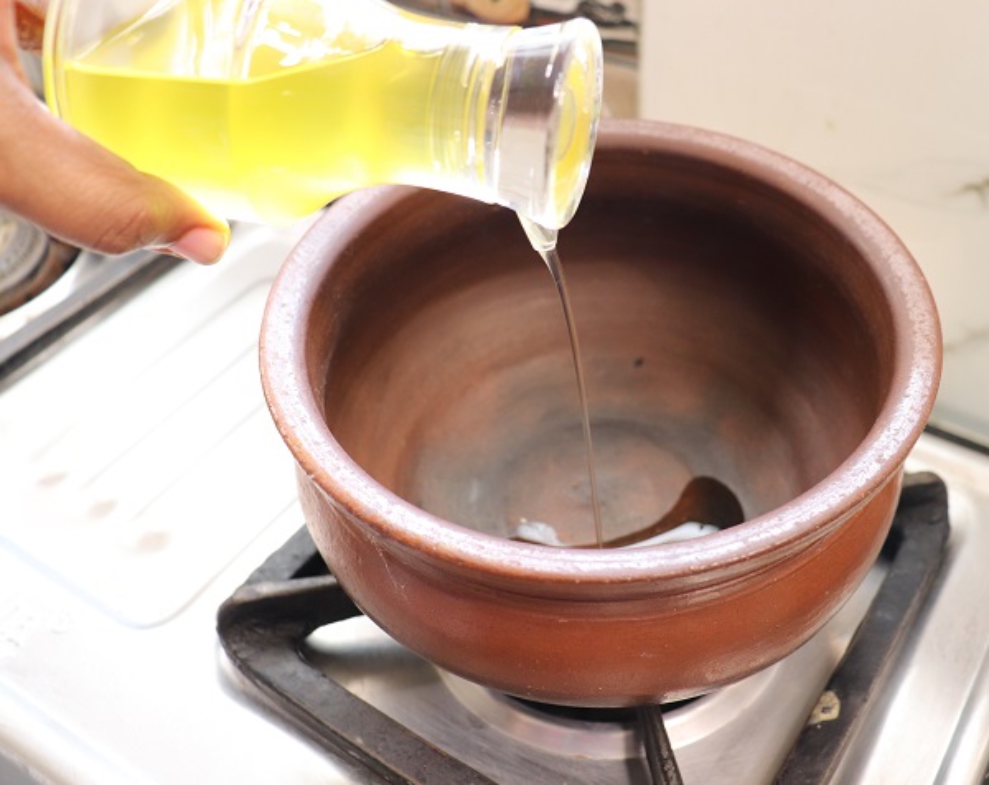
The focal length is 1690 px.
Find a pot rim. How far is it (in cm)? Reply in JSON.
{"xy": [617, 561], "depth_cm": 42.7}
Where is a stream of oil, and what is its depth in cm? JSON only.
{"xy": [559, 281], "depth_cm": 51.2}
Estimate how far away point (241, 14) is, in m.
0.463
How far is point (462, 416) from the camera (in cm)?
59.4
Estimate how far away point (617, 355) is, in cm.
60.9
